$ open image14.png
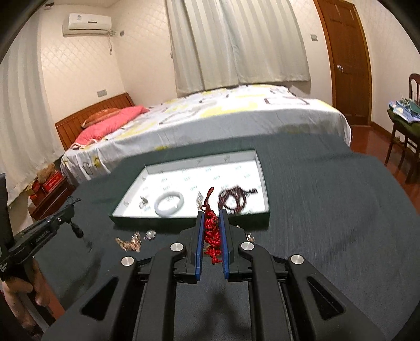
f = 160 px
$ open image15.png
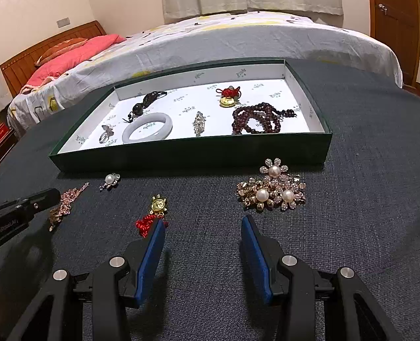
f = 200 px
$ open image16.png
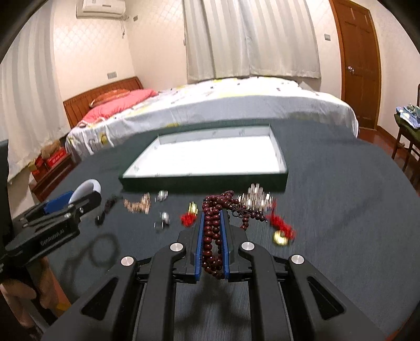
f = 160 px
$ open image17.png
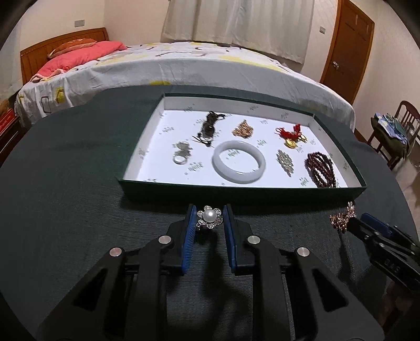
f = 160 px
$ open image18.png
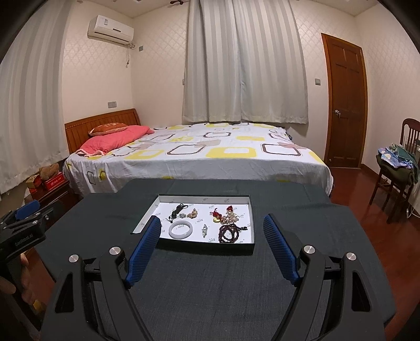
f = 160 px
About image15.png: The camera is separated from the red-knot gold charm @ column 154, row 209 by 159 mm.
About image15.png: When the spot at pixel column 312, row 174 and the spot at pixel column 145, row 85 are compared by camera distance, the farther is the spot at pixel column 145, row 85.
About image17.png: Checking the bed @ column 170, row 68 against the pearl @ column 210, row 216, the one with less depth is the pearl.
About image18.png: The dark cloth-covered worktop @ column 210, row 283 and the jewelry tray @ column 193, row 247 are 103 mm apart.
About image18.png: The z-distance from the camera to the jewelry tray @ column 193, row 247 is 361 mm.
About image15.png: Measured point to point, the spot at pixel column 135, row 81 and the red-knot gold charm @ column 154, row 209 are 290 mm apart.
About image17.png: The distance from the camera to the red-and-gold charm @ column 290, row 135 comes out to 256 mm.
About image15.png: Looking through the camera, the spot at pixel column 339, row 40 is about 383 mm away.
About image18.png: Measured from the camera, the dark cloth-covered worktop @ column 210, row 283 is 283 mm away.
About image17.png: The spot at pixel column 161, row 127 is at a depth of 249 mm.
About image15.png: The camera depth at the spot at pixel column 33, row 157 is 306 mm.
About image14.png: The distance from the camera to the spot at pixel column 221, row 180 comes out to 369 mm.
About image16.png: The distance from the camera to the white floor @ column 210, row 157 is 359 mm.
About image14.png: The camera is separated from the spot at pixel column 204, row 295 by 170 mm.
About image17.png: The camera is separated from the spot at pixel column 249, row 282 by 112 mm.
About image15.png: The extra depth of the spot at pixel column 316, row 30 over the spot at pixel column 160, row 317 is 289 mm.
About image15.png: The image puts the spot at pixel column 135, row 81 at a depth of 342 mm.
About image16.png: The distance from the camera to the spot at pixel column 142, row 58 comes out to 1746 mm.
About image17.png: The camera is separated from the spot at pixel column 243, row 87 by 483 mm.
